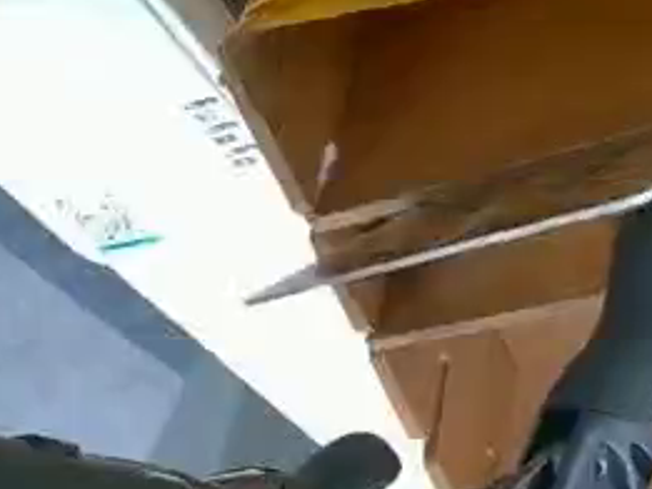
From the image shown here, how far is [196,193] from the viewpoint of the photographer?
275 millimetres

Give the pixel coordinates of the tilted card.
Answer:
[500, 225]

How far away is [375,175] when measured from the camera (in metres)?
0.188

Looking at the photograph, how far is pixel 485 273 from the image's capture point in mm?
191

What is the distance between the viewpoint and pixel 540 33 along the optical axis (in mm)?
188

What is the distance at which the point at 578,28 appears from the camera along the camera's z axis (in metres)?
0.184

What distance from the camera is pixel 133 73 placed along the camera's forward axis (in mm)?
244

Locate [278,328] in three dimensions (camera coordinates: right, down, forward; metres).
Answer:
(-0.015, 0.028, 0.373)

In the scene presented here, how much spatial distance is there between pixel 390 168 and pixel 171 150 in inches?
3.51

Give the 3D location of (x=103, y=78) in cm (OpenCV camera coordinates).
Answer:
(-4.7, -3.6, 24.7)

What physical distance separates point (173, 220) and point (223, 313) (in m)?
0.091

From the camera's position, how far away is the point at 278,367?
395 mm

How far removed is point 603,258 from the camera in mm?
178
